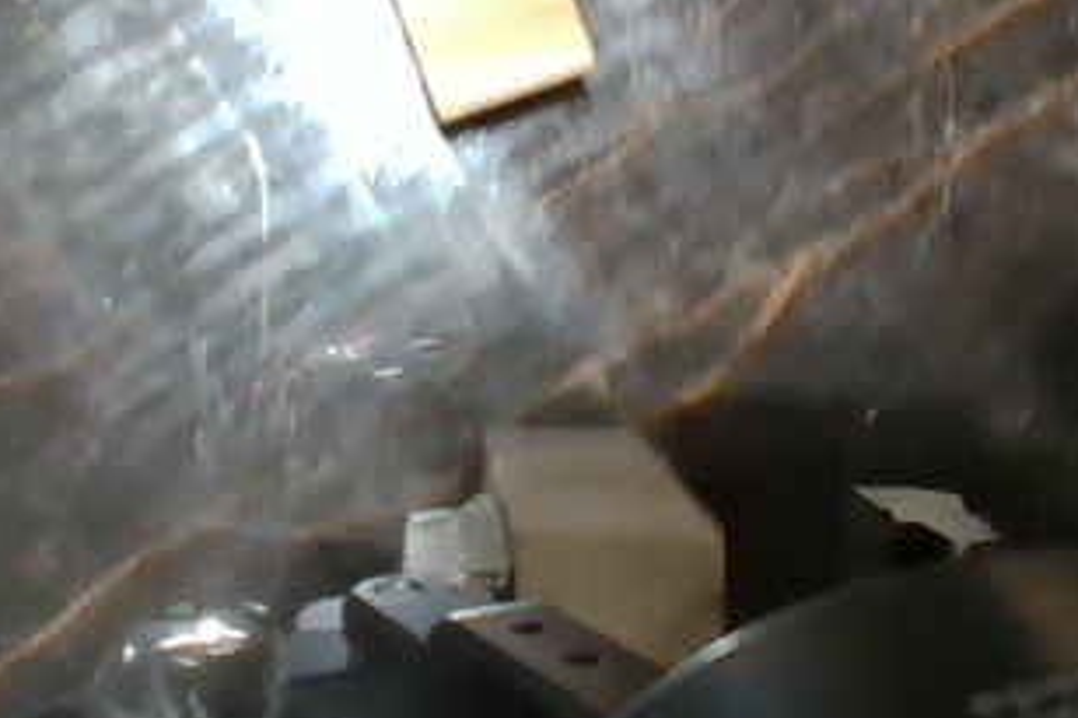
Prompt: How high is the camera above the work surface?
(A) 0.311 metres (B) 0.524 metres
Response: (A) 0.311 metres

